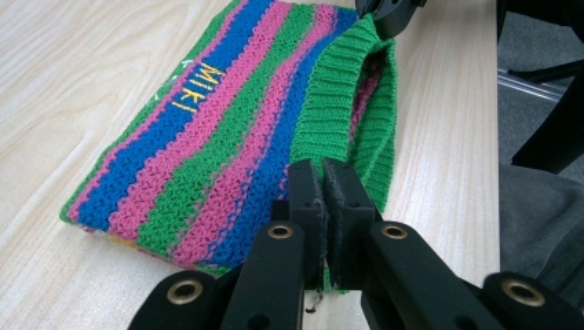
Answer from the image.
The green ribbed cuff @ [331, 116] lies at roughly 11.4 cm from the camera.
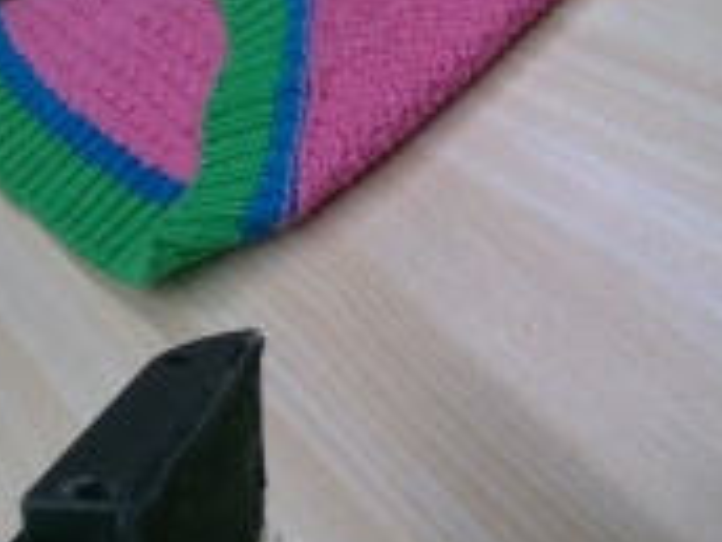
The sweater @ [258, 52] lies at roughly 19.5 cm from the camera.
